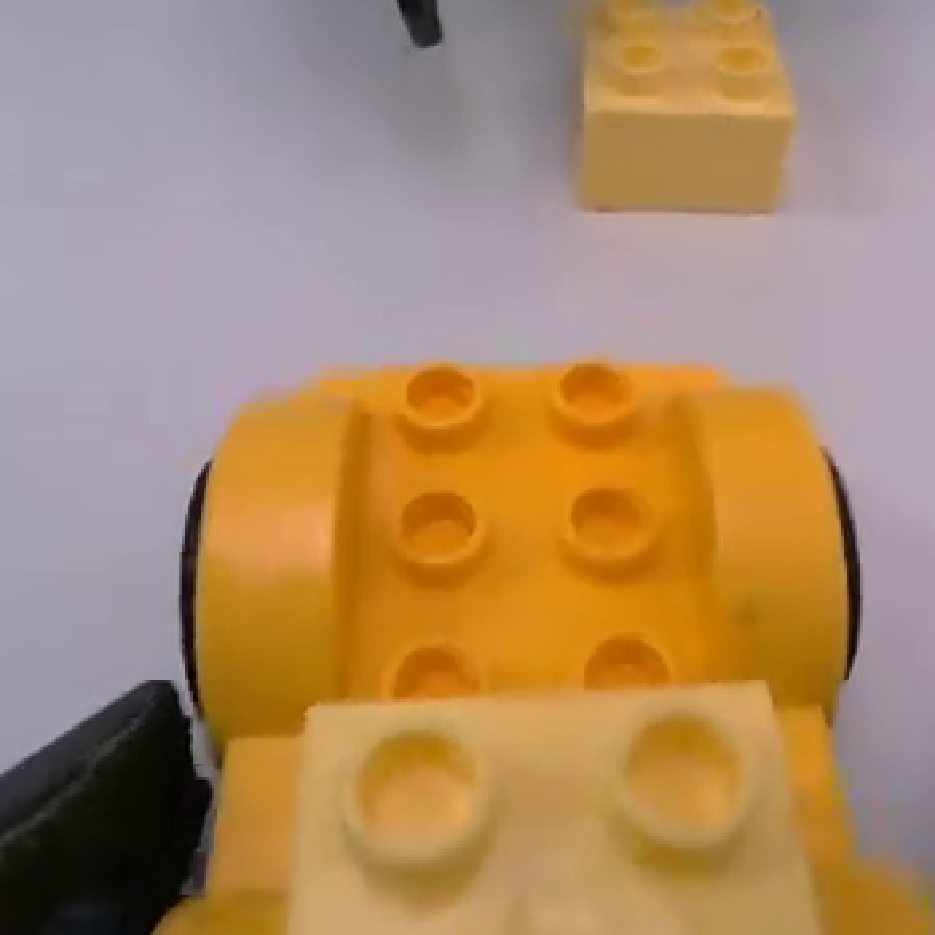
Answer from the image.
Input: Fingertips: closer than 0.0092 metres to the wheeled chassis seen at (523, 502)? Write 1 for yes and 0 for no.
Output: 0
